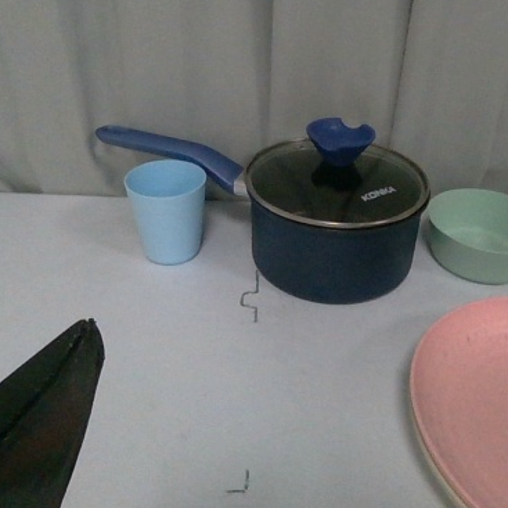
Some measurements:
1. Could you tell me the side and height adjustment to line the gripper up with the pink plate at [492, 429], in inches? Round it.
6 inches right / 10 inches down
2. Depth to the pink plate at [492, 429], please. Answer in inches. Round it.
about 15 inches
